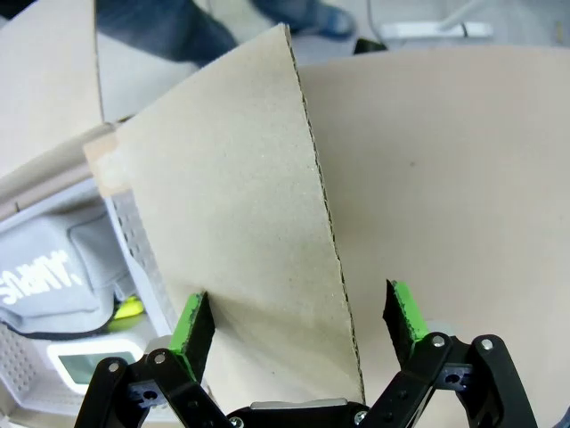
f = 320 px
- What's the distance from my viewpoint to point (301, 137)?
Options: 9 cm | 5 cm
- 9 cm
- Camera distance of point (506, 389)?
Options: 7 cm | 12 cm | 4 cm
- 7 cm
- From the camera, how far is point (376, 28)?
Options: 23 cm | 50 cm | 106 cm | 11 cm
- 106 cm
